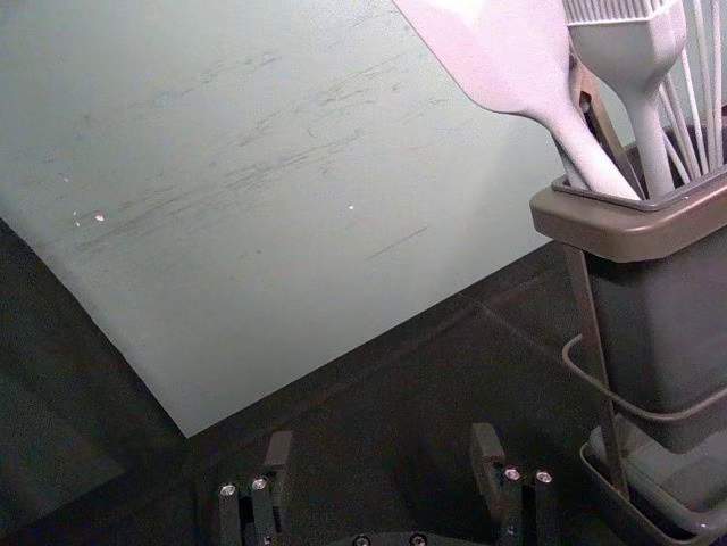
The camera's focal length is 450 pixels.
Could you estimate how far point (x=710, y=361) is from the camera, in cm? A rough figure will do.
Answer:
17 centimeters
So how far away from us is point (x=236, y=24) in this picture, in cm? A rough figure will do.
Answer:
58 centimeters
How much distance lies between point (x=486, y=391) and point (x=48, y=152), point to point, in cm? A rough figure will do.
Answer:
58 centimeters
Can you tell how far point (x=556, y=344) is from the camera, in cm? A rough figure will do.
Answer:
34 centimeters
What's the distance from my viewpoint to point (x=48, y=152), in cm? A rough figure will do.
Answer:
55 centimeters
